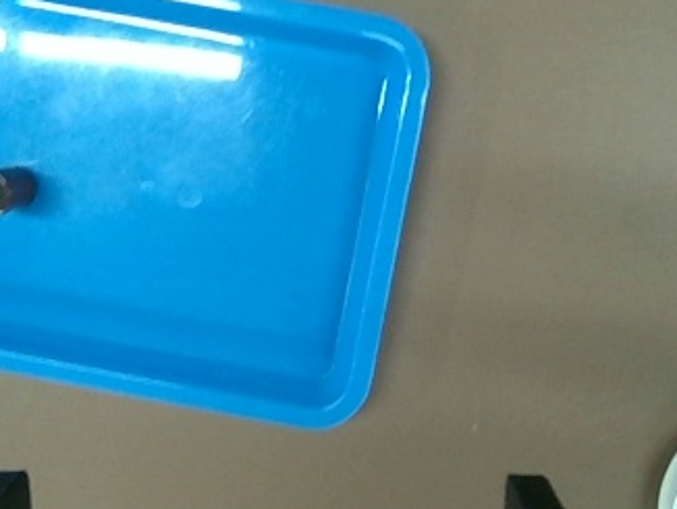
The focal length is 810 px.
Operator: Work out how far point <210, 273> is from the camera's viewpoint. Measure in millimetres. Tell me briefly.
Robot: That's 539 mm.
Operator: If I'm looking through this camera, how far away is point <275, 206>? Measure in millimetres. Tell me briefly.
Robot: The depth is 530 mm.
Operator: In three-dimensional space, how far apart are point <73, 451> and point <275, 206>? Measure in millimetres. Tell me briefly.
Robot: Somewhere around 224 mm.
